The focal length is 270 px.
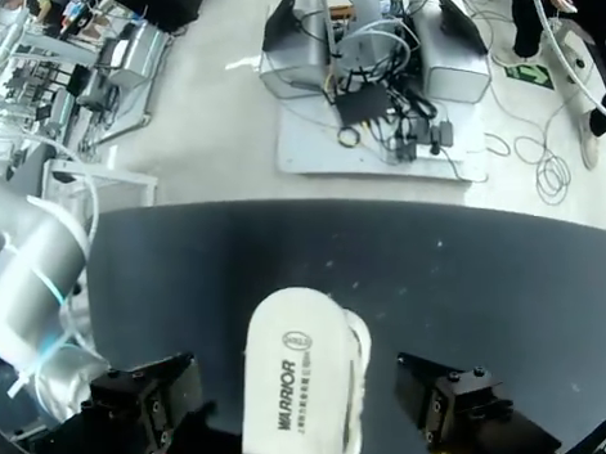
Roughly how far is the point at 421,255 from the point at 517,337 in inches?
6.30

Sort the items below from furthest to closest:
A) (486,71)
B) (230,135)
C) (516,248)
(230,135), (486,71), (516,248)

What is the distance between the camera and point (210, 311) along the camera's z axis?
0.35m

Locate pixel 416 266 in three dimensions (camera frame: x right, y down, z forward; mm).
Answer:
(120, 39, 269)

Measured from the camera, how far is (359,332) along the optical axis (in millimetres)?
270

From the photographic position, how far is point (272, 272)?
12.61 inches

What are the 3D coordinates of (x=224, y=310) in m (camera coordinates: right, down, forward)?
(-0.105, 0.110, 0.340)

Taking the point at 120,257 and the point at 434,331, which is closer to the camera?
the point at 434,331

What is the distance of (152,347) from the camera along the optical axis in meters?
0.39

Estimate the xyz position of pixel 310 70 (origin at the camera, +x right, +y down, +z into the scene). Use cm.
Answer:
(3.0, -53.8, 81.7)

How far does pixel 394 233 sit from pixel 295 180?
2.797ft

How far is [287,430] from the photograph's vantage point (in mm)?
139

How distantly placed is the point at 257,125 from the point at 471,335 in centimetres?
116.7

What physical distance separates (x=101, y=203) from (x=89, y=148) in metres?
0.64

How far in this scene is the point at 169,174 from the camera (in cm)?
134.6

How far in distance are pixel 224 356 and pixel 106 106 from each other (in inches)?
81.56

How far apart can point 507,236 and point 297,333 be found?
0.25 meters

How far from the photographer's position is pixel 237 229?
1.114ft

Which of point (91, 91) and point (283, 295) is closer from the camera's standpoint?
point (283, 295)

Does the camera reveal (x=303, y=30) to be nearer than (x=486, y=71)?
No

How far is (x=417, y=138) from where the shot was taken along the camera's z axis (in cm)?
84.3

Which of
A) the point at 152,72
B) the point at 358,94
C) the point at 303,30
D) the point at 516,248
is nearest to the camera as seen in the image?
the point at 516,248

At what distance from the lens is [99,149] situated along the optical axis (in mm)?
1630
